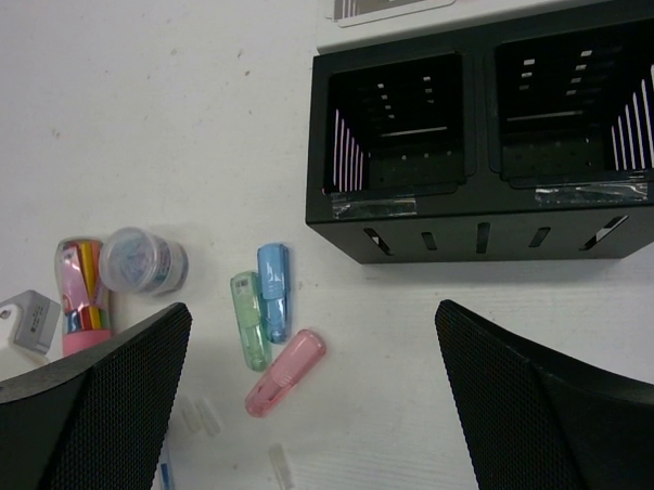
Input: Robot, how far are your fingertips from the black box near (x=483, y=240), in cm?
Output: 14.9
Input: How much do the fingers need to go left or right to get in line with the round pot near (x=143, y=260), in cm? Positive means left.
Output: 15.0
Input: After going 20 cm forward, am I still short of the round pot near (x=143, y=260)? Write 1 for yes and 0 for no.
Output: 0
